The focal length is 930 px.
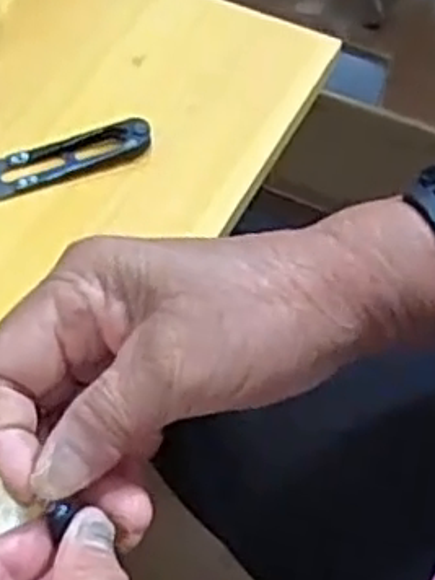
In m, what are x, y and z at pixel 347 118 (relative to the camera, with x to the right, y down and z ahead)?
(0.113, -0.150, 0.846)

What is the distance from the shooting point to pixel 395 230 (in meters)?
0.29

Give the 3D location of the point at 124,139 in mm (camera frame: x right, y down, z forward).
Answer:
(-44, -70, 439)

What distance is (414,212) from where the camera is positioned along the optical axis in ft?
0.97

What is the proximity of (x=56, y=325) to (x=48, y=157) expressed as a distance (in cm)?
17.8

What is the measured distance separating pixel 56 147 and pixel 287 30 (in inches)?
5.75

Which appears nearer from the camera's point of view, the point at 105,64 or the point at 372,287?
the point at 372,287

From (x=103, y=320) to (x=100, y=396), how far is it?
0.02 metres

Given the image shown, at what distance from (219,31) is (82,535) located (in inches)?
12.49

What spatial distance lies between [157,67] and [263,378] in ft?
0.85

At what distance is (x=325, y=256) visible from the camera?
0.29m

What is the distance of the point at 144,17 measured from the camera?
50.0 centimetres

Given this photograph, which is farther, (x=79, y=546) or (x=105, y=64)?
(x=105, y=64)

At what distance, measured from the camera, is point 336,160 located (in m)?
0.88

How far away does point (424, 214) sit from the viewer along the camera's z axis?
0.30 metres

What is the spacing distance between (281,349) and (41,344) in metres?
0.07

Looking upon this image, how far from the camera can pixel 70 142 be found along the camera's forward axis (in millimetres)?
440

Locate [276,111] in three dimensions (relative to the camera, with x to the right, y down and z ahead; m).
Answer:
(0.029, -0.090, 0.487)

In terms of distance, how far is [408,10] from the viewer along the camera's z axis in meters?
1.30

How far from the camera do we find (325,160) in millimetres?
881
